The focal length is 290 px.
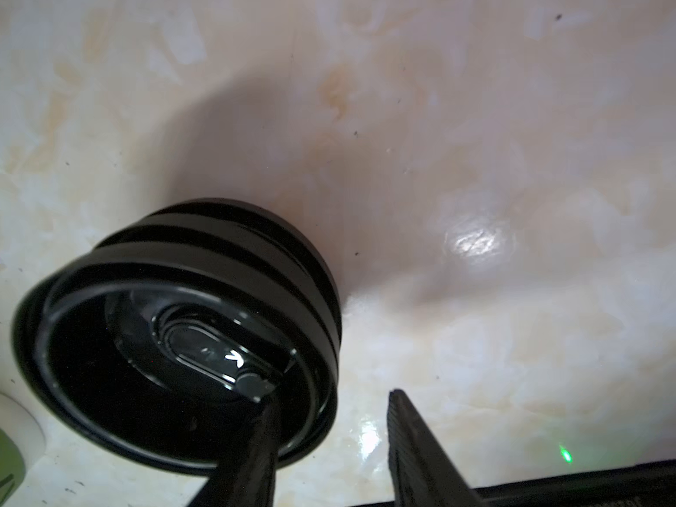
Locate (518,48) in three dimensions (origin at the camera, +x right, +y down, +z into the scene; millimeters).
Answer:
(56, -60, 89)

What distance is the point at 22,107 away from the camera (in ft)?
0.370

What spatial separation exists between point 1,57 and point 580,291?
0.785ft

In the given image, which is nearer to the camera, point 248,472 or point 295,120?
point 248,472

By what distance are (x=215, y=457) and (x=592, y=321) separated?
150mm

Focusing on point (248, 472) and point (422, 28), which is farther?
point (422, 28)

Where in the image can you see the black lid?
(179, 318)

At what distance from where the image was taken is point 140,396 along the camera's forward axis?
0.342 ft

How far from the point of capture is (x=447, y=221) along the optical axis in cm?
11.0

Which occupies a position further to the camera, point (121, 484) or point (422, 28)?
point (121, 484)

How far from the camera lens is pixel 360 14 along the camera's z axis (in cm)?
9.0

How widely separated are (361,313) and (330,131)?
71 millimetres

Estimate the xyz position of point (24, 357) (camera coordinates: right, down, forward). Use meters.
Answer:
(-0.089, 0.028, 0.082)

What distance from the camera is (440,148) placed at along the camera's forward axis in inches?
4.00

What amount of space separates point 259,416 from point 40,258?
0.141 meters

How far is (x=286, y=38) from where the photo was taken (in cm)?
9.5

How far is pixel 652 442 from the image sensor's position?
0.135m

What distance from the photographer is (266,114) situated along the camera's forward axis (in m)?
0.104
